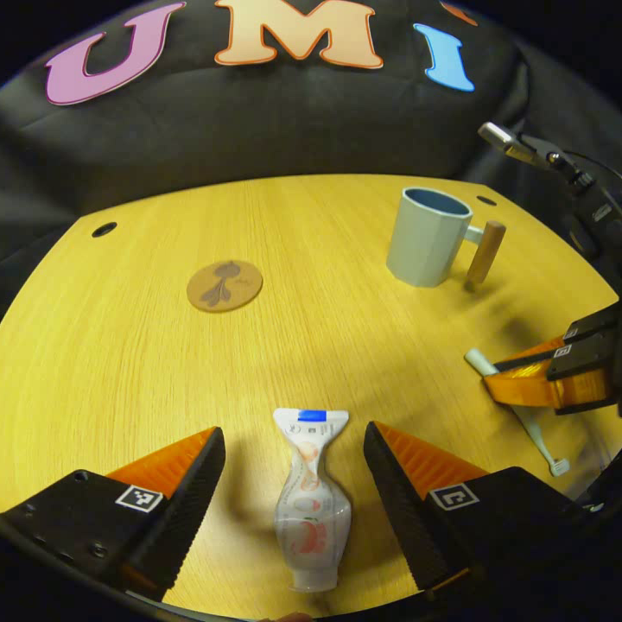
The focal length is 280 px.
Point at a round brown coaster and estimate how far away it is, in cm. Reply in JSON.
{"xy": [224, 286], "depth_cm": 27.2}
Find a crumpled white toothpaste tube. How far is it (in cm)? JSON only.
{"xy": [311, 504], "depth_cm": 11.8}
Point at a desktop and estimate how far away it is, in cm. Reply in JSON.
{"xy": [105, 363], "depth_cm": 20.7}
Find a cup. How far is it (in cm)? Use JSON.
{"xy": [424, 237], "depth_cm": 22.6}
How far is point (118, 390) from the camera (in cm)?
18.9
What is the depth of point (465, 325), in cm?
23.5
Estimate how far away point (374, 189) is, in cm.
46.9
